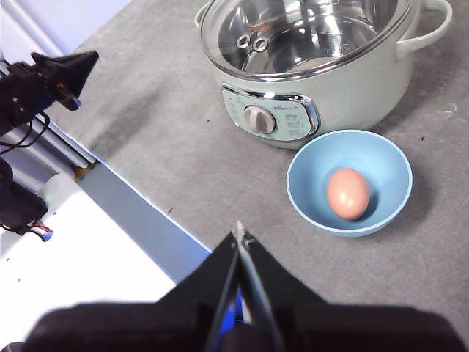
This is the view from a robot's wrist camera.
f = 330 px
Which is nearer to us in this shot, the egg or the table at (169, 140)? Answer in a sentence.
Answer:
Between the egg and the table, the one that comes first in depth is the egg.
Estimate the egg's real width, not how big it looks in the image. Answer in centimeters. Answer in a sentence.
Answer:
A grasp on the egg requires a jaw opening of about 4.3 cm.
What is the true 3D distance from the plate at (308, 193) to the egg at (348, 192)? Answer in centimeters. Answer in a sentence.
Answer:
Taking depth into account, the plate and the egg are 4.6 cm apart.
